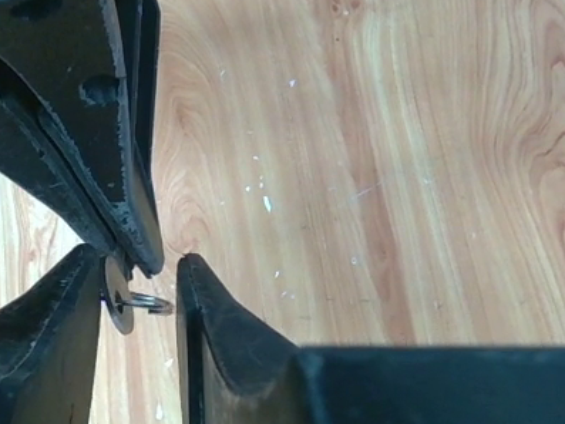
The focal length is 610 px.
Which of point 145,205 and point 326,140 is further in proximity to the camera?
point 326,140

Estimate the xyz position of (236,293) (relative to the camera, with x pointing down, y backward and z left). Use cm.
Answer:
(4.4, -33.1, 2.5)

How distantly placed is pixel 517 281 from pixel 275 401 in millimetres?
316

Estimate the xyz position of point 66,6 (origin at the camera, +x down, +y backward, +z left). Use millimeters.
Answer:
(-29, -80, 30)

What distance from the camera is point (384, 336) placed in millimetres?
329

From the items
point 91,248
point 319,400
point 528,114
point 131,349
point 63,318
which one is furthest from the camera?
point 528,114

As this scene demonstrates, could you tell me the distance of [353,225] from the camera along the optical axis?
13.28 inches

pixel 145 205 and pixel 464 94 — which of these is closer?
pixel 145 205

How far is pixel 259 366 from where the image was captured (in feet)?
0.264

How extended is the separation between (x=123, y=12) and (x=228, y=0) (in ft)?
0.760

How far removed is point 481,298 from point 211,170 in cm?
15.3

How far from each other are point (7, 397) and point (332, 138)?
29.3cm

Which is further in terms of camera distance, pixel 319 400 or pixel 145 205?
pixel 145 205

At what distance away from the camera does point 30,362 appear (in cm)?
7.7

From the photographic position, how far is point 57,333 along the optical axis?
0.299 feet

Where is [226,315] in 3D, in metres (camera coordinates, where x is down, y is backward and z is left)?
(0.017, -0.101, 0.009)

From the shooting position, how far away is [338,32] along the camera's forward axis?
13.97 inches

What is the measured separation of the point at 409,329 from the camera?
329 mm

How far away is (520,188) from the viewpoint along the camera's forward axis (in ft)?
1.119

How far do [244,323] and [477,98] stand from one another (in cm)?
28.4

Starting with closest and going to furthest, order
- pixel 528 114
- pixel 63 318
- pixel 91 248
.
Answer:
pixel 63 318 < pixel 91 248 < pixel 528 114

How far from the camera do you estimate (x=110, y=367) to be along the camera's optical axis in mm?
323

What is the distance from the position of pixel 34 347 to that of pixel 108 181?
0.057m
